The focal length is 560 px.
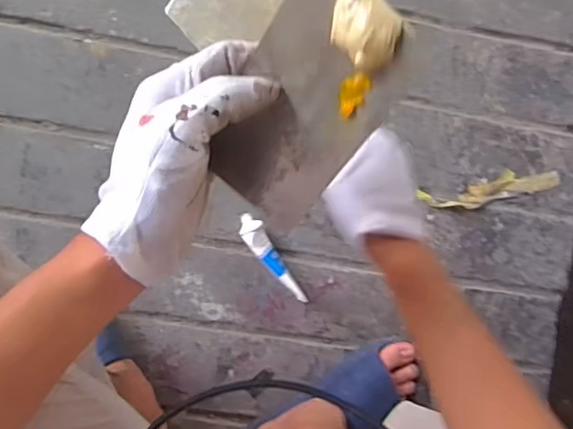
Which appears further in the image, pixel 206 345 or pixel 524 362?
pixel 524 362

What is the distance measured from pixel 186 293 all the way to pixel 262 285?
0.105 m

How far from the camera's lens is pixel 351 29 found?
257mm

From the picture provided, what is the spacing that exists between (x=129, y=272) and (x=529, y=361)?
0.754m

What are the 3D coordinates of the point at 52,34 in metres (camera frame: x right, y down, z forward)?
(-0.309, -0.238, 0.710)

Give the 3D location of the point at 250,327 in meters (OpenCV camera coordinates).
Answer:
(-0.051, 0.155, 0.770)

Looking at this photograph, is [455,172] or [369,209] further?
[455,172]

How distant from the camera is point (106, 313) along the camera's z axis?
1.007ft

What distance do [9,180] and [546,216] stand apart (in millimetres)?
768

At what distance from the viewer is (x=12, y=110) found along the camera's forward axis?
0.716m

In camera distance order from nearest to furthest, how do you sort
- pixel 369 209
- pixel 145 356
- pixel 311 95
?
pixel 311 95, pixel 369 209, pixel 145 356

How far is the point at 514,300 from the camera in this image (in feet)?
2.802

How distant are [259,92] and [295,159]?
0.153 ft

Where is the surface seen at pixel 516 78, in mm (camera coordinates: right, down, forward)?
(337, -201, 846)

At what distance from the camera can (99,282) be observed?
0.283m

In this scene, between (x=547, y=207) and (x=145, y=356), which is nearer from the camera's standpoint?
(x=145, y=356)

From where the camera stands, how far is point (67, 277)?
11.09 inches

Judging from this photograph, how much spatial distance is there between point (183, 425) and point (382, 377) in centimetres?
27.3

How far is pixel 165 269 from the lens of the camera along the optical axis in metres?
0.300

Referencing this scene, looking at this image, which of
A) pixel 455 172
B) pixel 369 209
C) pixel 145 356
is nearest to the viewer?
pixel 369 209

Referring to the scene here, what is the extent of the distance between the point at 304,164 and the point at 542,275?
683 mm

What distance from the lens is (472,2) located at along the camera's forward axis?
2.724 feet

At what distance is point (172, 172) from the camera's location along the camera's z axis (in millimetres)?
261
